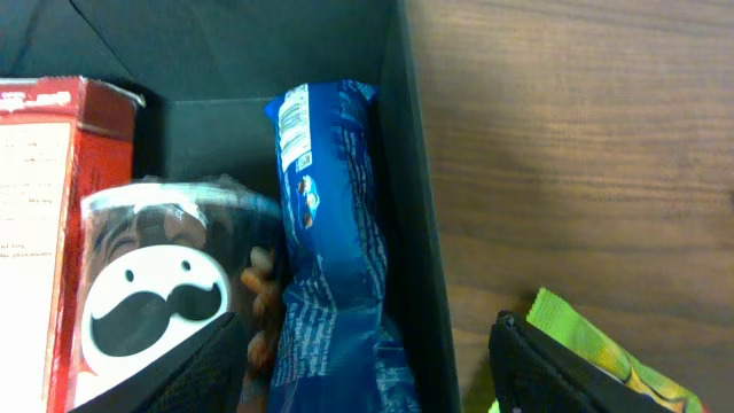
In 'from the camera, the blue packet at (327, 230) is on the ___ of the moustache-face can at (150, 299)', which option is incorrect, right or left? left
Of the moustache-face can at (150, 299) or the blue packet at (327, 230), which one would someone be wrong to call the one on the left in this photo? the blue packet
